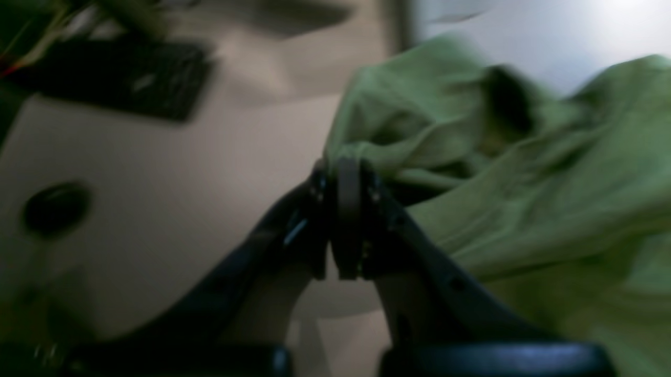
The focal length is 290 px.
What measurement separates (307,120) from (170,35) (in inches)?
14.99

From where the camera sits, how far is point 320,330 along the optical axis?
252 millimetres

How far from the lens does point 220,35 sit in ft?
1.581

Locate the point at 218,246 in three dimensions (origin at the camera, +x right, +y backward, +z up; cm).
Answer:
(-13.8, -31.9, -6.2)

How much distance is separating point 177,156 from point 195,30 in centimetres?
26.8

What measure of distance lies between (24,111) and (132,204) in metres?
0.503

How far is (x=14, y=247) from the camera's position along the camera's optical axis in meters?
0.443

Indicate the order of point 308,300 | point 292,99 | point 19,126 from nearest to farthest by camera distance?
point 308,300, point 292,99, point 19,126

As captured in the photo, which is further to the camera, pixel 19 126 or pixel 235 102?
pixel 19 126

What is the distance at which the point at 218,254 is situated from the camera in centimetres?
31.4

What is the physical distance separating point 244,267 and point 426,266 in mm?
42

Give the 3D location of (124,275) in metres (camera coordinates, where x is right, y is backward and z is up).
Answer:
(-0.267, -0.348, -0.103)

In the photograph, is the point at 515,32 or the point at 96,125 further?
the point at 96,125

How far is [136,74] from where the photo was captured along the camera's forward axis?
47.6 centimetres

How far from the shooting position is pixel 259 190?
33.1cm

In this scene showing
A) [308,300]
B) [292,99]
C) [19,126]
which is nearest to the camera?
[308,300]

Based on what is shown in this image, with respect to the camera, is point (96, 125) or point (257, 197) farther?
point (96, 125)

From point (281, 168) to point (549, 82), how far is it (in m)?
0.288

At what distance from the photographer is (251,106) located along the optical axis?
1.284 ft

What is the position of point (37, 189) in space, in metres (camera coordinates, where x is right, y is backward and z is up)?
(-0.524, -0.481, 0.003)

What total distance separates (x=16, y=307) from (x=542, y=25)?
0.757 m

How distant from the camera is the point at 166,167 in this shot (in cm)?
39.9

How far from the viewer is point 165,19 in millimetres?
553
